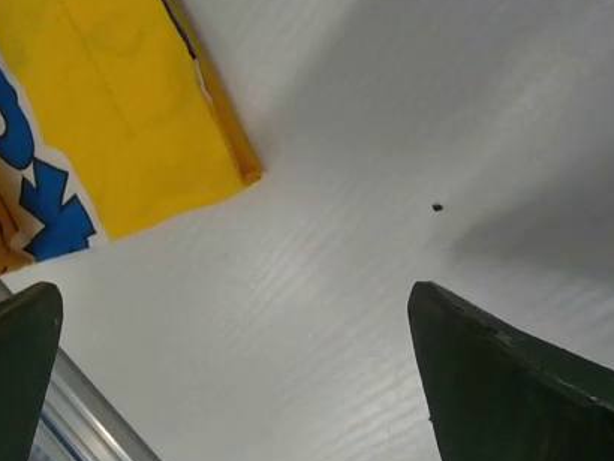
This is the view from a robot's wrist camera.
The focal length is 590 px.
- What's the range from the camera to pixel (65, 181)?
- 23.6 centimeters.
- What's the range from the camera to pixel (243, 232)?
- 19.0 centimeters.
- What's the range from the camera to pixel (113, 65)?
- 18.3 centimeters.
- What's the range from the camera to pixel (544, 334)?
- 14.8 centimeters.
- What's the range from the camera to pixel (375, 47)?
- 13.4 centimeters.
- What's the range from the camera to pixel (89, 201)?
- 23.2 centimeters.
